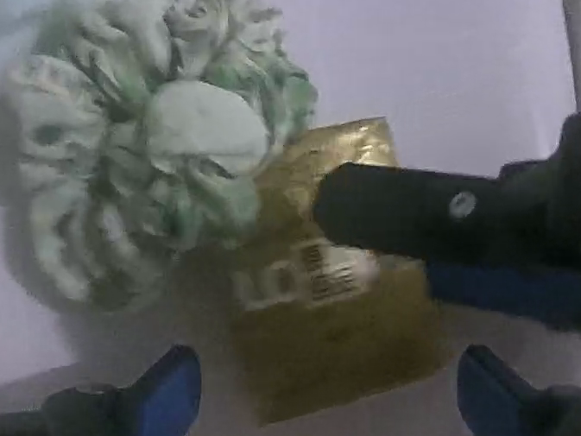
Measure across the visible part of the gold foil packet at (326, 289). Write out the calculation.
True size ≈ 6.9 cm
Edges: (289, 146), (355, 398)
Size in the image = √((355 - 289)² + (398 - 146)²) = 260 px
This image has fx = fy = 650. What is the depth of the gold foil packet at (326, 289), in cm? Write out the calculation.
Distance = focal length × true size / size in the image = 650 × 6.9 / 260 = 17.2 cm
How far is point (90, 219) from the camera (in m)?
0.150
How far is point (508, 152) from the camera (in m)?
0.227
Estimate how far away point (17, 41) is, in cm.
14.6
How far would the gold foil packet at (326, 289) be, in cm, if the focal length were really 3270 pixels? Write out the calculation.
Distance = focal length × true size / size in the image = 3270 × 6.9 / 260 = 86.8 cm
